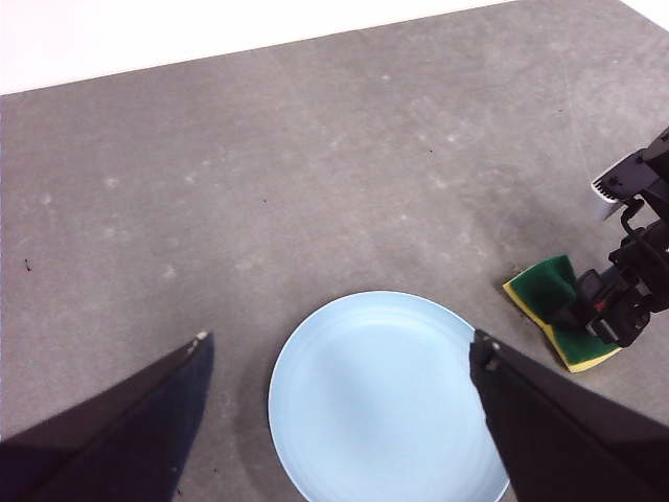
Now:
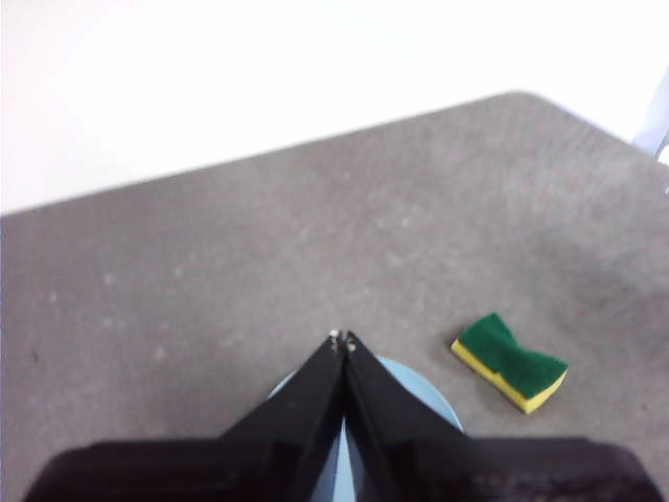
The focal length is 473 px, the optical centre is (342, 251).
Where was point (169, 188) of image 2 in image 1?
[180, 79]
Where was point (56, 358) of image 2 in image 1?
[52, 269]
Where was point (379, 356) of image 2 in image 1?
[418, 294]
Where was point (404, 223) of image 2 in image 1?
[449, 139]
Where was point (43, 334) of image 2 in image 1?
[36, 240]
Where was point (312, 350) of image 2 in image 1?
[342, 282]
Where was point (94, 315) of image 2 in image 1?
[94, 223]
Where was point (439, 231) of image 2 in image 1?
[490, 152]
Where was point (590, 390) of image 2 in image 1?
[653, 348]
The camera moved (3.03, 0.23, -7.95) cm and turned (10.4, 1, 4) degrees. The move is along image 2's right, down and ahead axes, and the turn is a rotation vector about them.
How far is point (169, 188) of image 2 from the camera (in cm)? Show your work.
Same point in image 1: (180, 79)
Lens distortion: small
Corrected for the turn = (180, 79) rotated by (-10.4, -1, -4) degrees = (170, 182)
Disparity in y = 182 - 188 = -6 px, too small to triangulate
Depth ≈ 75.2 cm
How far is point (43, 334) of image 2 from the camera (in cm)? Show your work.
Same point in image 1: (36, 240)
Lens distortion: small
Corrected for the turn = (36, 240) rotated by (-10.4, -1, -4) degrees = (22, 349)
Disparity in x = 22 - 43 = -21 px
Pixels from centre = 22 - 342 = -320 px
Depth = (focal length × move right - pixels from centre × move ahead) / disparity = (473 × 3.03 - (-320) × (-7.95)) / (-21) = (1433.19 - 2544) / (-21) = -1110.81 / (-21) = 52.9 cm
